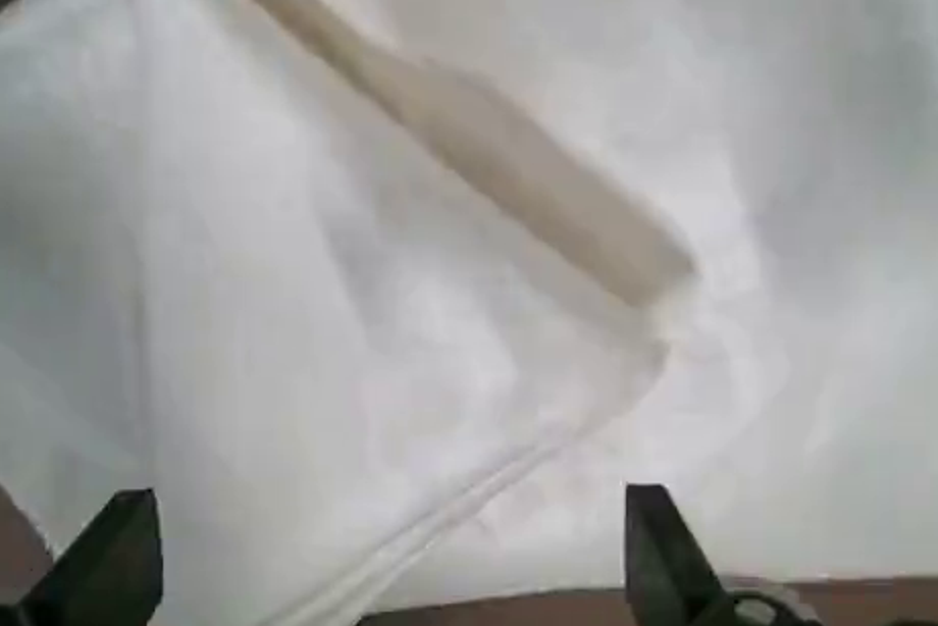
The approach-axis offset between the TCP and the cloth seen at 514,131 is 5.5 centimeters.
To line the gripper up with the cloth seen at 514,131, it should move 2.7 centimeters to the right and 7.0 centimeters up.
